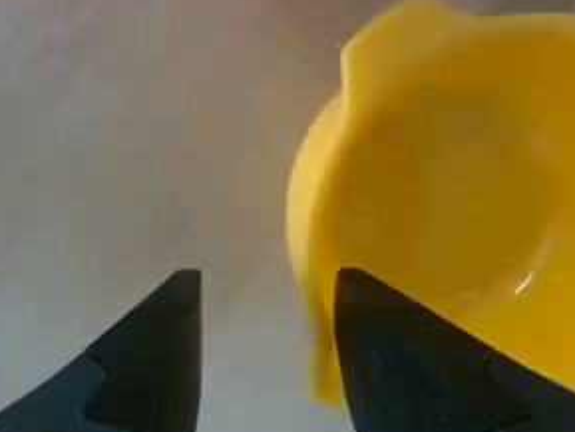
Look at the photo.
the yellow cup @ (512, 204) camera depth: 5.6 inches
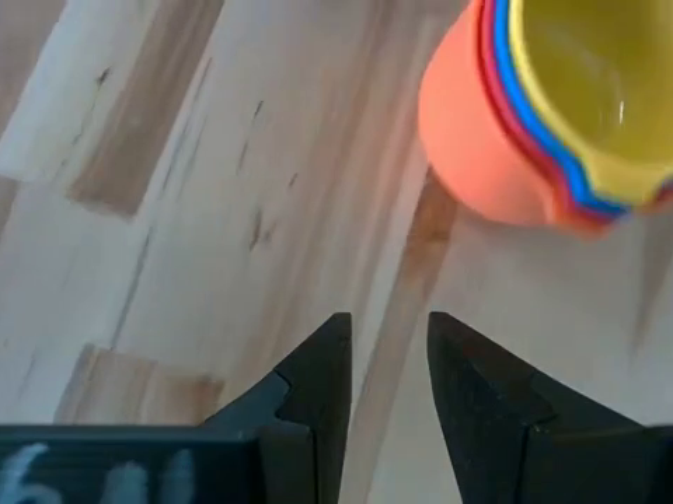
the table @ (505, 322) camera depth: 6.6 inches
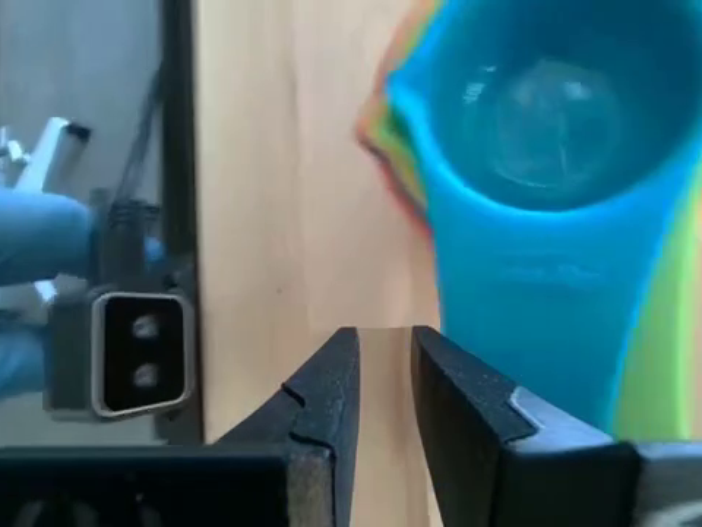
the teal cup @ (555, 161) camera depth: 4.5 inches
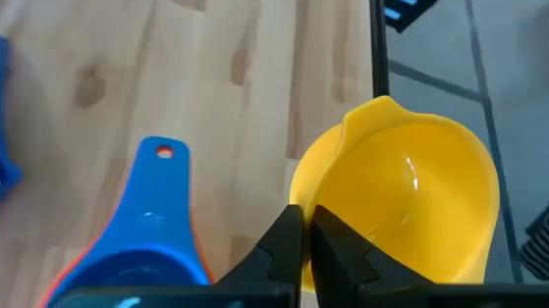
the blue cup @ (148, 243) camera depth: 6.3 inches
